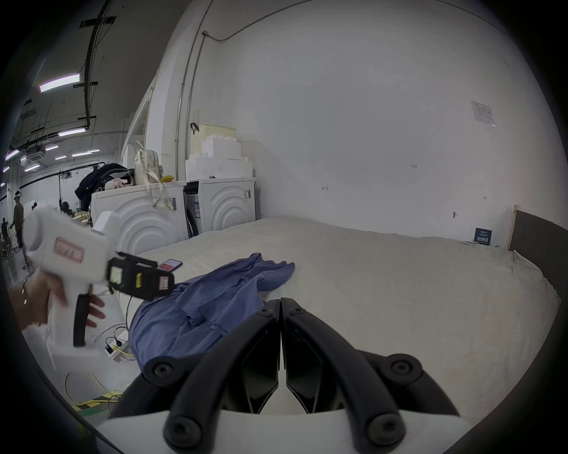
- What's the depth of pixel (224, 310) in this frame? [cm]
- 34.6 centimeters
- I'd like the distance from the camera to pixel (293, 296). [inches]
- 16.6 inches
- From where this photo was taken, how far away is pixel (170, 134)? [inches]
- 53.9 inches
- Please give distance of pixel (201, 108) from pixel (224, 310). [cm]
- 225.1 centimeters
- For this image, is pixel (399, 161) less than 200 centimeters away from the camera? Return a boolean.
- true
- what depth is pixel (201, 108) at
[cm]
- 157.4 centimeters
